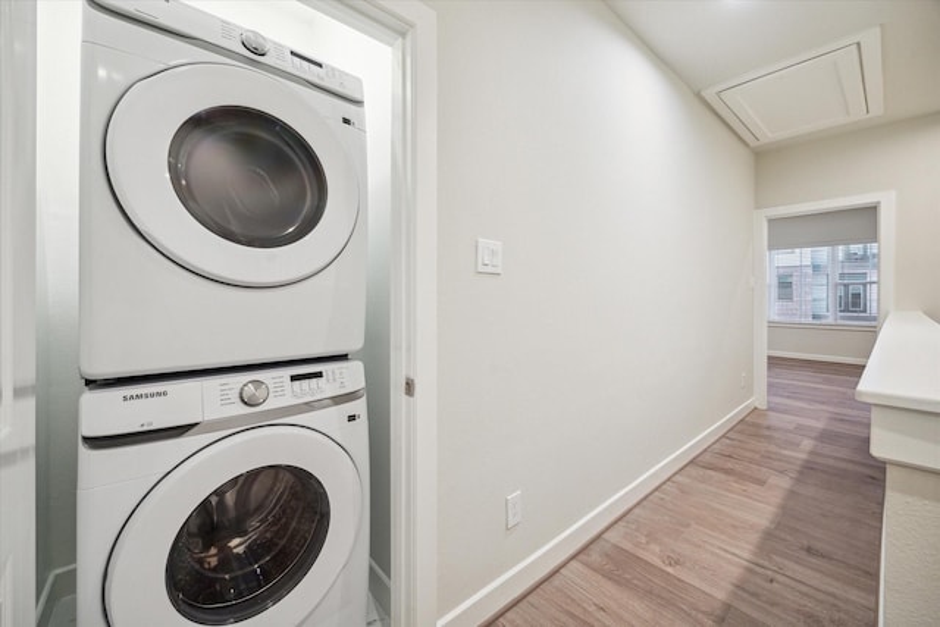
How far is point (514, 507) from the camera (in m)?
1.382
